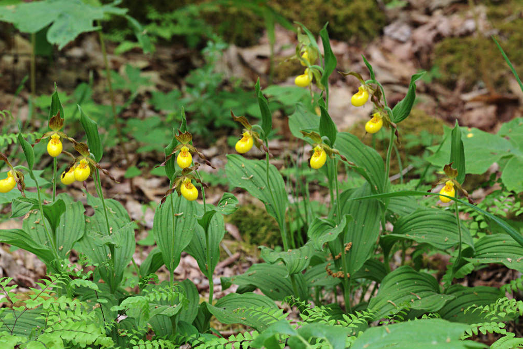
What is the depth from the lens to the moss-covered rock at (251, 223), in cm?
311.9
